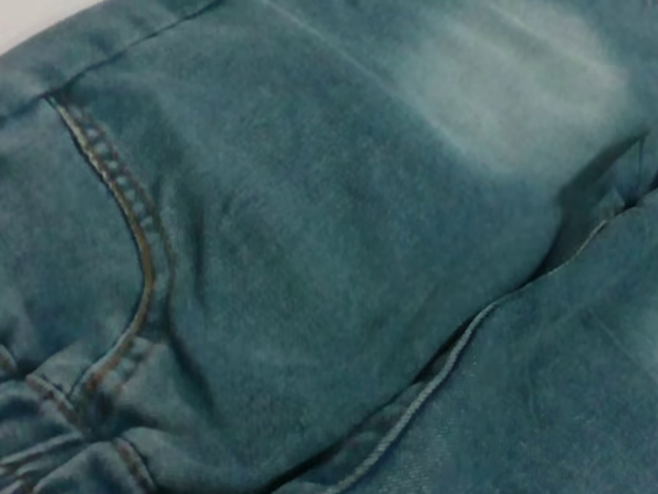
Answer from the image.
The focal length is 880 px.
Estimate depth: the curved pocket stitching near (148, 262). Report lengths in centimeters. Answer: The depth is 28 cm.
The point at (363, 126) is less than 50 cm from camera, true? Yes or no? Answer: Yes
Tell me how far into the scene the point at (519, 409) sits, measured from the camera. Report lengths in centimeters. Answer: It's about 31 cm away.
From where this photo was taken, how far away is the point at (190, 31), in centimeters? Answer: That's 35 cm.
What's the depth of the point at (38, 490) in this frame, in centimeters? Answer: Its depth is about 21 cm.
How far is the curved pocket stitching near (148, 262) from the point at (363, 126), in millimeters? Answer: Estimated: 121 mm.
